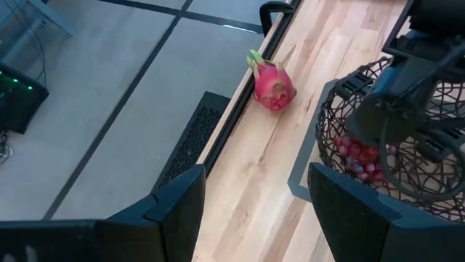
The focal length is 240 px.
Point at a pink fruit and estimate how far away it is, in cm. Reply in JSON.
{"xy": [275, 93], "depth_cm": 51.8}
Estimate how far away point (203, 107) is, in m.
0.985
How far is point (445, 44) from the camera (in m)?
0.239
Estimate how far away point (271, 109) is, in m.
0.543
